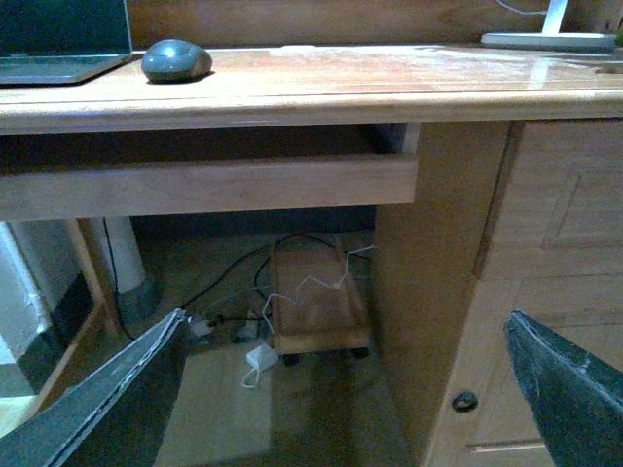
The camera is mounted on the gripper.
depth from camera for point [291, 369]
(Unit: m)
0.995 m.
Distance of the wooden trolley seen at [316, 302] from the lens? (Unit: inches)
44.3 in.
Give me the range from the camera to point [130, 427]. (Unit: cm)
7.4 cm.
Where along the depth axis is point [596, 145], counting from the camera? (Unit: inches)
15.2 in.
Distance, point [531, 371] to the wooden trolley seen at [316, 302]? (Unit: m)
1.046 m.
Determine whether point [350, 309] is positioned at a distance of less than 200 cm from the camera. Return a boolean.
True
